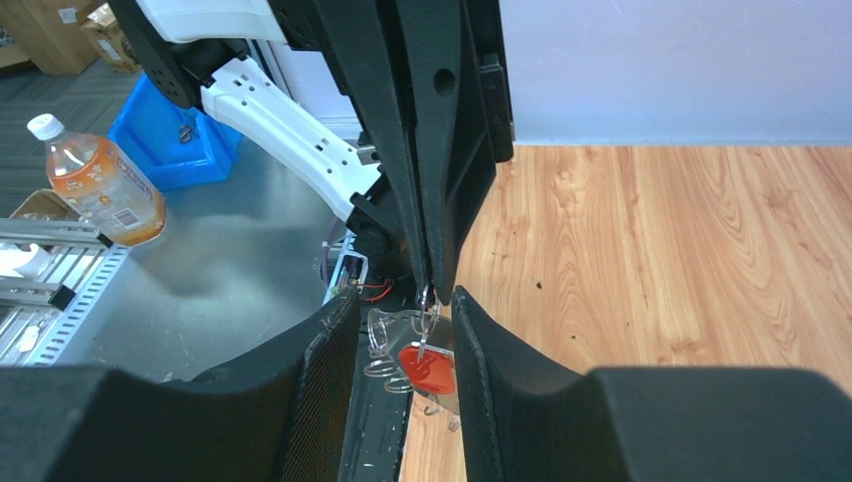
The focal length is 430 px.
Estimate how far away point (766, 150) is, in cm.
60.6
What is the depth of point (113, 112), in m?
2.50
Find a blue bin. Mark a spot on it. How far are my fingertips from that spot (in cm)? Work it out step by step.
Where the fingertips would meet: pixel (404, 295), depth ≈ 14.9 cm
Blue bin: pixel (179, 165), depth ≈ 67.5 cm
Forward = object depth - fingertip depth = 67.5 - 14.9 = 52.6 cm
Right of the fingertips ≈ -37.6 cm
Down from the fingertips ≈ -13.5 cm
Distance = sqrt(forward^2 + right^2 + down^2) = sqrt(52.6^2 + (-37.6)^2 + (-13.5)^2) = 66.1 cm
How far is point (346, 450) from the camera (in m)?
0.44
